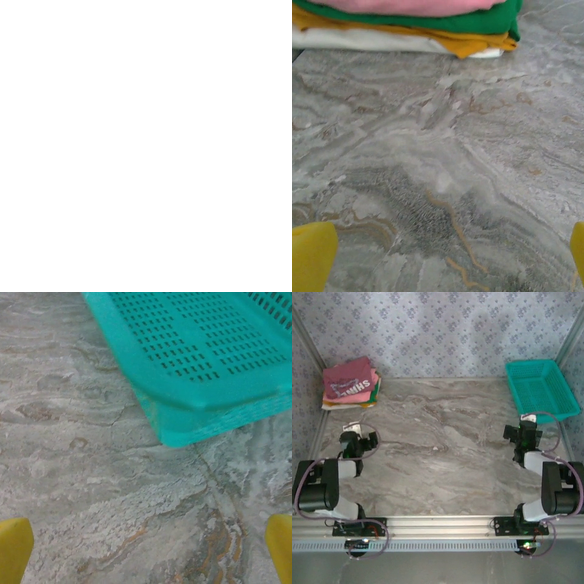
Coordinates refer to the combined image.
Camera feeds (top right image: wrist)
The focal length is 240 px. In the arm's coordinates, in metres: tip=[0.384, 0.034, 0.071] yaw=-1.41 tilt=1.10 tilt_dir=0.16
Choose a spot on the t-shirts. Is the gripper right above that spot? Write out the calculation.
T-shirts: at (404, 24)
Where the gripper would land: (451, 265)
Gap right in the image ≈ -0.048 m
Gap up in the image ≈ 0.204 m
Image right, in the arm's axes = (cos(yaw), sin(yaw)) = (cos(-1.41), sin(-1.41)) = (0.160, -0.987)
Image up, in the arm's axes = (-sin(yaw), cos(yaw)) = (0.987, 0.160)
Move = gap right * image right + gap up * image up = -0.048 * (0.160, -0.987) + 0.204 * (0.987, 0.160) = (0.194, 0.080) m
Target = tip + move = (0.384, 0.034) + (0.194, 0.080) = (0.578, 0.114) m
Distance to move = sqrt(0.194^2 + 0.080^2) = 0.210 m
Lined up (within 0.02 m)? 0.210 >= 0.02, so no
